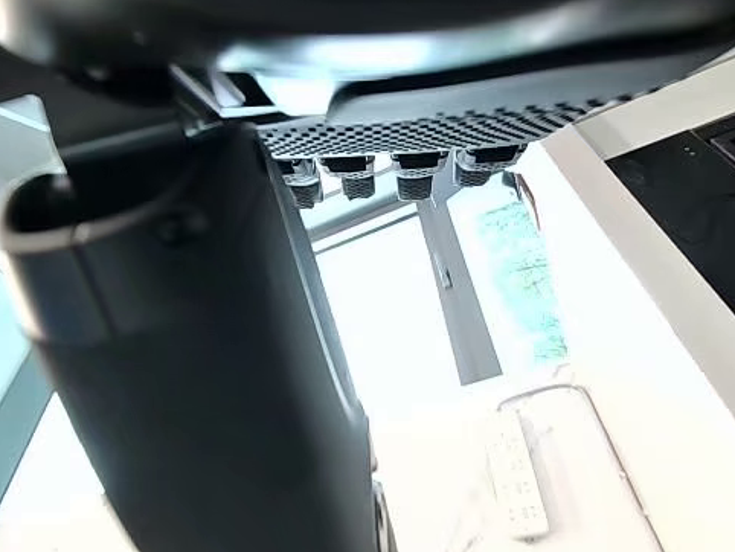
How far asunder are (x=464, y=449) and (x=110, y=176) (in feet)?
3.01

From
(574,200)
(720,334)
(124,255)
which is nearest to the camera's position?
(124,255)

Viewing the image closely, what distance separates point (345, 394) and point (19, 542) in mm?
1645

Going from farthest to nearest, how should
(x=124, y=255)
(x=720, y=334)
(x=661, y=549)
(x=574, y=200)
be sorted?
1. (x=661, y=549)
2. (x=574, y=200)
3. (x=720, y=334)
4. (x=124, y=255)

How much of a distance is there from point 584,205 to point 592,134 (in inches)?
6.68

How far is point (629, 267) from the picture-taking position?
1.194ft

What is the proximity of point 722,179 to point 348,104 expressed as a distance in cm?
50.9

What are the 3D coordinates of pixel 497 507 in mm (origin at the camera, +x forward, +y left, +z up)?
(778, -220, -392)

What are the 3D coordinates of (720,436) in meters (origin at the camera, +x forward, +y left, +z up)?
(0.283, -0.219, -0.100)

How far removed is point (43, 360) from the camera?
5.2cm

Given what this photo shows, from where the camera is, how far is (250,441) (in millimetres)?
56

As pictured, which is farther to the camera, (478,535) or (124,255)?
(478,535)

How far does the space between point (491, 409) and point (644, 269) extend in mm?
621

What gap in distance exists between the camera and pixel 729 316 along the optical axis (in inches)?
12.11

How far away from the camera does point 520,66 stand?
5.2 cm

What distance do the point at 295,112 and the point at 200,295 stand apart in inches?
1.31

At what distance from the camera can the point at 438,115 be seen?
6.9 cm

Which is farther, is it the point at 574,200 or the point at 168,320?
the point at 574,200

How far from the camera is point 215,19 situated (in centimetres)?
4.4

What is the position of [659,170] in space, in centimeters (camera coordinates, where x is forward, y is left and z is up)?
(47.2, -29.8, 10.8)

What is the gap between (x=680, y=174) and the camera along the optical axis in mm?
457

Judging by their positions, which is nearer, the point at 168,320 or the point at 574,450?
the point at 168,320

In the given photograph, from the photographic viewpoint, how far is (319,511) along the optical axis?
6.3 centimetres
